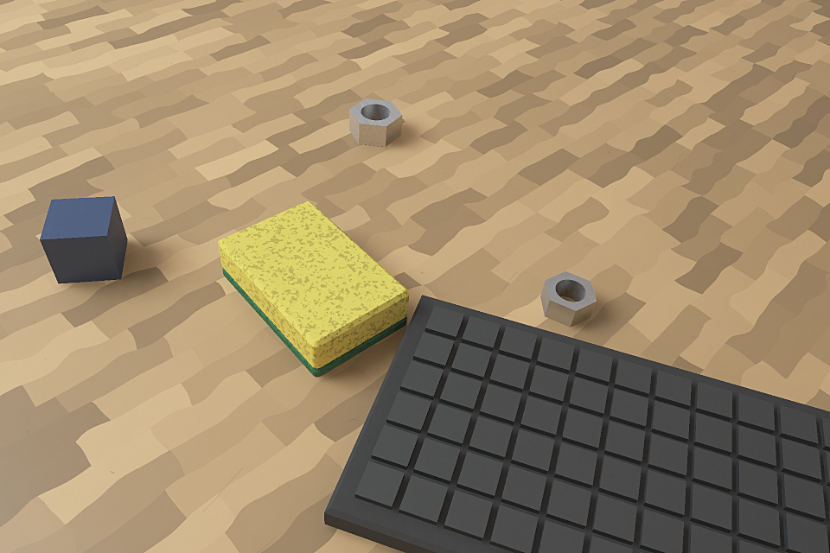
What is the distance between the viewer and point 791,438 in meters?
0.319

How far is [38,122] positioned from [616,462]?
0.428 meters

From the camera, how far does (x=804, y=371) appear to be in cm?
36.8

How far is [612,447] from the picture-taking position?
0.308 metres

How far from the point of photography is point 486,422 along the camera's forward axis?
1.023ft

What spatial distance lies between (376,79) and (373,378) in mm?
287

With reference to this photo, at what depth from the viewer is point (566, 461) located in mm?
301

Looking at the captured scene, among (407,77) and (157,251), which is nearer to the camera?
(157,251)

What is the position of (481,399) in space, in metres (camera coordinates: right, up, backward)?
(0.031, -0.057, -0.324)

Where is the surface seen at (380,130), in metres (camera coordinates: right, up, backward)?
(-0.023, 0.099, -0.475)

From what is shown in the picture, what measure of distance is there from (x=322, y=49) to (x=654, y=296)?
1.114 ft

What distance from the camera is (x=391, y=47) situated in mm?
585

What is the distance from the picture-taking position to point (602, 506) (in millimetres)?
287

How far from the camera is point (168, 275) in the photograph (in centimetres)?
38.5

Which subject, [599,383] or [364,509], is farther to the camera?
[599,383]

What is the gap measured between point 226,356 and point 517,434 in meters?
0.147

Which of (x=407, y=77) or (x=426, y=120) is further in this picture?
(x=407, y=77)

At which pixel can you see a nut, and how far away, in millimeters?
[571,291], 390 millimeters

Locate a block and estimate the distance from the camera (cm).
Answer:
(85, 239), 35.7 cm
